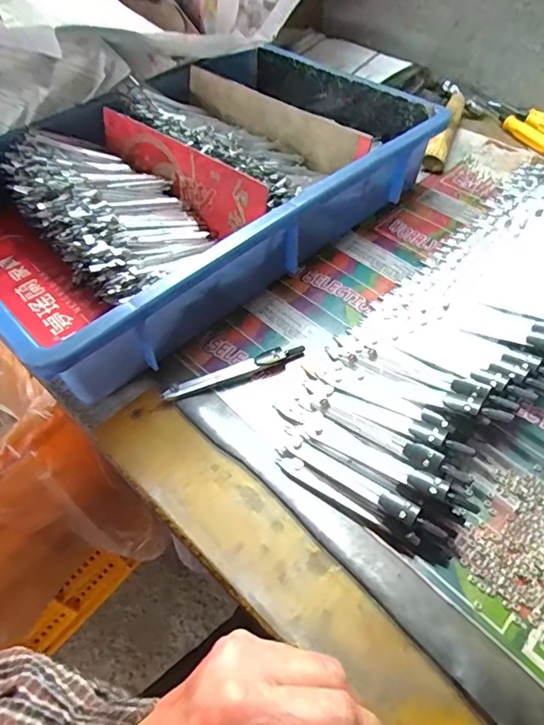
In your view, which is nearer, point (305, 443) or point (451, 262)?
point (305, 443)

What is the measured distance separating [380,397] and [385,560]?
10.4cm

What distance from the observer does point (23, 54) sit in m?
0.397

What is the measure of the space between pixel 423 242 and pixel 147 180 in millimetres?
265

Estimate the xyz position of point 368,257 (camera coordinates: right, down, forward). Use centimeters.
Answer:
(8.9, -9.7, 44.0)

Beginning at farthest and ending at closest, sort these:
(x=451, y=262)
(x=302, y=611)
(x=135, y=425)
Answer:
(x=451, y=262) > (x=135, y=425) > (x=302, y=611)

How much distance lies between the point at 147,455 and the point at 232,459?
58mm

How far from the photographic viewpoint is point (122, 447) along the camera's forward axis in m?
0.330

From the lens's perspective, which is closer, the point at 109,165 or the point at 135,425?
the point at 135,425

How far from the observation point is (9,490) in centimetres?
47.4

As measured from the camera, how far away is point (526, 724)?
227 millimetres

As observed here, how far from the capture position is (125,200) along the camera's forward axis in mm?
405

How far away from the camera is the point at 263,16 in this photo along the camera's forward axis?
1.584 ft

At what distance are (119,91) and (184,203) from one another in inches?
6.03

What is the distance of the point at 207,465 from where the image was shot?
319 mm

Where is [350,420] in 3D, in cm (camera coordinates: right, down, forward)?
(5.2, 3.9, 31.8)

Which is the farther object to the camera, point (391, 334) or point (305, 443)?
point (391, 334)

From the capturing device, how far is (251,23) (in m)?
0.482

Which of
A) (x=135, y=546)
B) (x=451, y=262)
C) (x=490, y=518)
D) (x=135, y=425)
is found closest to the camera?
(x=490, y=518)

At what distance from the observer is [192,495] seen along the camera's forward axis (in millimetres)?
304

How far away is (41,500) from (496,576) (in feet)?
1.497

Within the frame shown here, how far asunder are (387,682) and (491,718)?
0.050m

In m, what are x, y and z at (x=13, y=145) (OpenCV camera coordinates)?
(-0.229, -0.192, 0.420)
